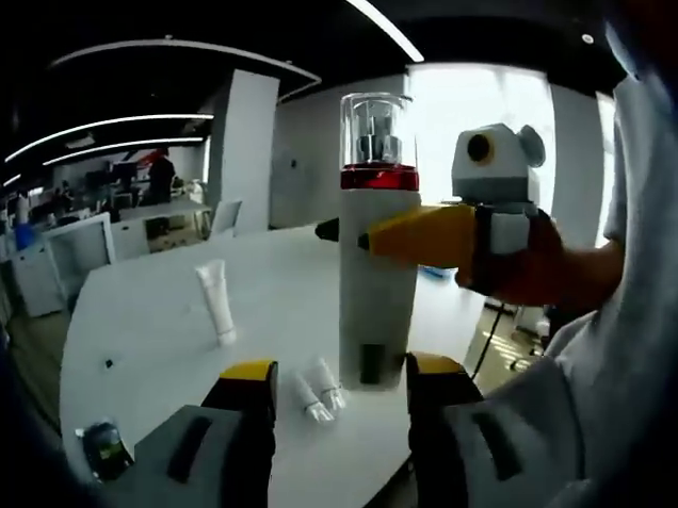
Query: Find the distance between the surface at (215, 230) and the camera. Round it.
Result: 1.59 m
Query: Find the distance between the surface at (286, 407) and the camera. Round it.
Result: 0.30 m
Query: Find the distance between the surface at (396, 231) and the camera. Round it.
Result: 0.08 m
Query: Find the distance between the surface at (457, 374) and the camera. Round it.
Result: 0.08 m
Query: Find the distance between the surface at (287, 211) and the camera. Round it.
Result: 3.63 m
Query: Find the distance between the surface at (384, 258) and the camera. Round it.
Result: 0.09 m
